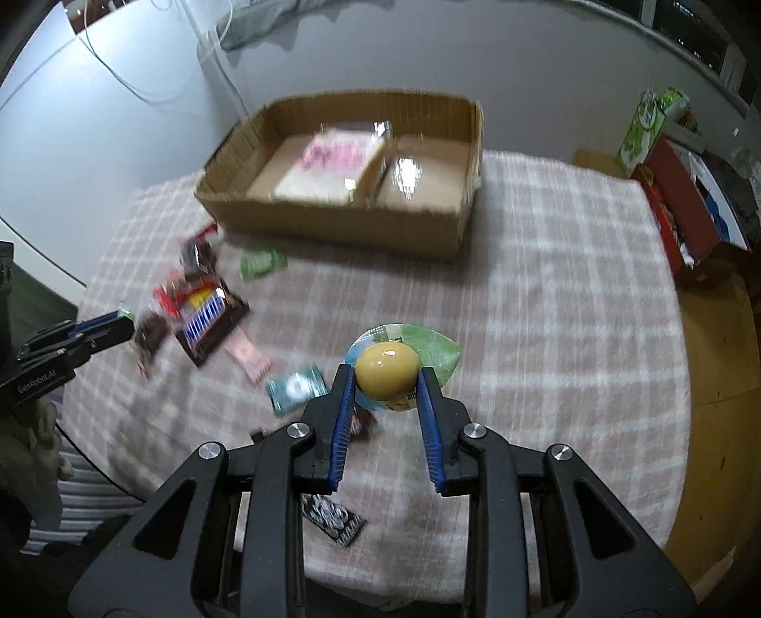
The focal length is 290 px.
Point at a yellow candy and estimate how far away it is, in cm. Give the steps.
Pixel: (386, 368)
Endpoints: (381, 342), (395, 398)
Apparent size = sqrt((395 - 381)^2 + (398 - 342)^2) = 58 px
True size ≈ 2.4 cm
Distance = focal length * true size / apparent size = 290 * 2.4 / 58 = 12.0 cm
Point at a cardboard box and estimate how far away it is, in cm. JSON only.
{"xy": [437, 130], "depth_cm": 27.9}
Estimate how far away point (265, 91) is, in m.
0.597
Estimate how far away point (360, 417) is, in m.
0.180
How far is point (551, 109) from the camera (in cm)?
52.4
